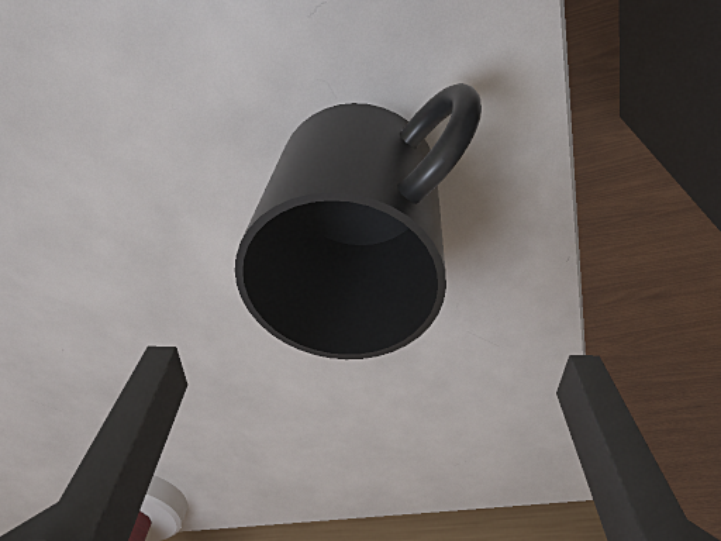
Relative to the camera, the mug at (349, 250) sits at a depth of 27.3 cm.
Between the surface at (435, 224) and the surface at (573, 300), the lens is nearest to the surface at (435, 224).
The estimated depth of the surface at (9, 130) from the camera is 25.6 cm.
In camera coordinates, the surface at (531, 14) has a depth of 20.7 cm.
